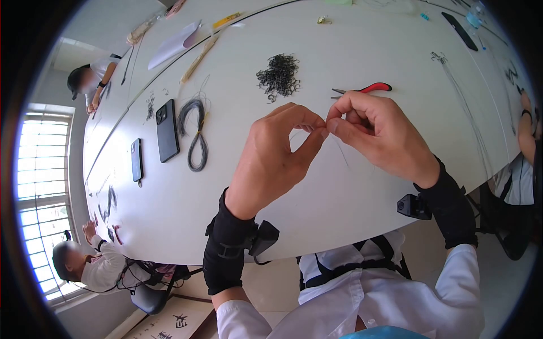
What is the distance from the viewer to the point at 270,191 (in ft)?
0.561

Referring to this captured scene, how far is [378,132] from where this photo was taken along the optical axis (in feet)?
0.506

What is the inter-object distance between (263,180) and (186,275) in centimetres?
103.4

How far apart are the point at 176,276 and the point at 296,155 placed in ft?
3.448

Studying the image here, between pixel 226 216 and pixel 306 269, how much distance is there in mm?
380

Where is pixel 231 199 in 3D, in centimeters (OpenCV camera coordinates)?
(-5.6, 2.2, 18.2)

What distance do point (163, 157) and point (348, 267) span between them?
1.805 ft

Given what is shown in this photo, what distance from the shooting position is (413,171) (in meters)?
0.142

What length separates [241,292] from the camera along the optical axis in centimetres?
27.3

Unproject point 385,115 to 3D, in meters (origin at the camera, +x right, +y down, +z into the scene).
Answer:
(0.097, -0.060, 0.136)

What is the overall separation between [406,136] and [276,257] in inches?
11.96

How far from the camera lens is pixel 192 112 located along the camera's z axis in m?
0.347

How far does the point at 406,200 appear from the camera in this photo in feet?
0.693

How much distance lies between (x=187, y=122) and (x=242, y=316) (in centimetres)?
41.6

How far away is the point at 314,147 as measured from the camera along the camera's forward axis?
18.5 cm

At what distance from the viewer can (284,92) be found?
0.299 meters

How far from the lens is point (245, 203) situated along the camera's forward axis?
174mm

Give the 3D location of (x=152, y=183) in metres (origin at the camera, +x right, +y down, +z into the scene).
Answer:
(-0.390, 0.015, 0.412)
